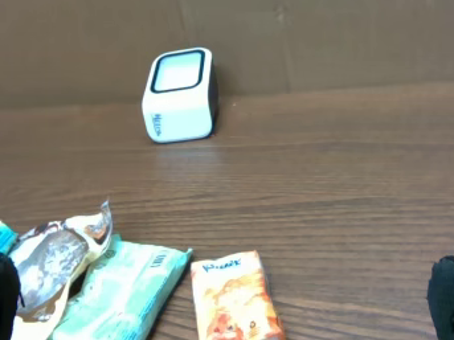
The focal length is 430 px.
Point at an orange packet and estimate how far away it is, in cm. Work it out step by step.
Pixel: (236, 304)
Edge pixels: (195, 315), (271, 302)
Size in pixels = sqrt((271 - 195)^2 + (315 - 302)^2) = 77 px
Real size: about 5.0 cm
Distance from the camera = focal length * real size / size in pixels = 430 * 5.0 / 77 = 27.9 cm
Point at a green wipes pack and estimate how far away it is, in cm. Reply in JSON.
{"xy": [118, 295], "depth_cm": 31.1}
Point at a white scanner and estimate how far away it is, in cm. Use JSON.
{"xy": [180, 93], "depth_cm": 54.9}
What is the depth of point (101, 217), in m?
0.392
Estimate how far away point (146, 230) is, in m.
0.411
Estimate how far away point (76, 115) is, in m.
0.734
